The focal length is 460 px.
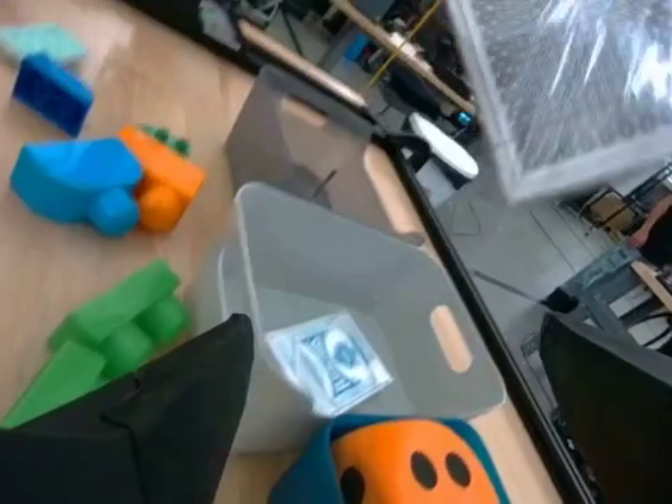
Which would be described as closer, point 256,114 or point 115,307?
point 115,307

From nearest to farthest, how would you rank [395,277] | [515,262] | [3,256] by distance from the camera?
1. [3,256]
2. [395,277]
3. [515,262]

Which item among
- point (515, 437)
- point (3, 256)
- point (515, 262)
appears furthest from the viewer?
point (515, 262)

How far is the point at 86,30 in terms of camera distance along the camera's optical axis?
16.74 inches

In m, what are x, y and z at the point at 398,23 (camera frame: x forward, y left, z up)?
(2.355, -0.327, 1.194)

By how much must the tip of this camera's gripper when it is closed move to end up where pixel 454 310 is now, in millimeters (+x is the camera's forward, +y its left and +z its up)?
(248, -79, -27)

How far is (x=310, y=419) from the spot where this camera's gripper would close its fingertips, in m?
0.129

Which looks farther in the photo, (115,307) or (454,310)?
(454,310)

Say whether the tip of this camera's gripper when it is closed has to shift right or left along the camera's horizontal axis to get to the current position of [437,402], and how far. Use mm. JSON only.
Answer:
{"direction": "right", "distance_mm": 62}

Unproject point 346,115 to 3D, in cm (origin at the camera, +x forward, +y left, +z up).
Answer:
(48.4, -1.2, 14.5)

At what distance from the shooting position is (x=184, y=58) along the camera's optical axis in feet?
1.677

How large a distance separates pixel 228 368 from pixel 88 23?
0.472m

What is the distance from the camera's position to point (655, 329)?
92.85 inches

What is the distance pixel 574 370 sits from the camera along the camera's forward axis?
89 millimetres

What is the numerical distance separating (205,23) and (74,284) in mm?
419

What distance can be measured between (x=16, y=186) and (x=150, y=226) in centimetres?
7.5

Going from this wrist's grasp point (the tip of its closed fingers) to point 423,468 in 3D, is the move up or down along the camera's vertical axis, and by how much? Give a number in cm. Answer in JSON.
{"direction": "down", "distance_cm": 7.8}

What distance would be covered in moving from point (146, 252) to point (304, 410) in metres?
0.157

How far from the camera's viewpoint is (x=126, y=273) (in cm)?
27.8

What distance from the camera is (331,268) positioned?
0.352 m

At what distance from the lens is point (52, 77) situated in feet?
0.996

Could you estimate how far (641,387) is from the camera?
0.232 feet

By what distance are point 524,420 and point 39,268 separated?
43.6 centimetres

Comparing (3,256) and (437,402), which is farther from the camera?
(437,402)

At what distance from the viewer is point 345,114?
19.04 inches

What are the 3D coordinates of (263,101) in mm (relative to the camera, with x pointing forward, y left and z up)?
(393, 62, 129)

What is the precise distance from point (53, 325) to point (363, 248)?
0.205 metres
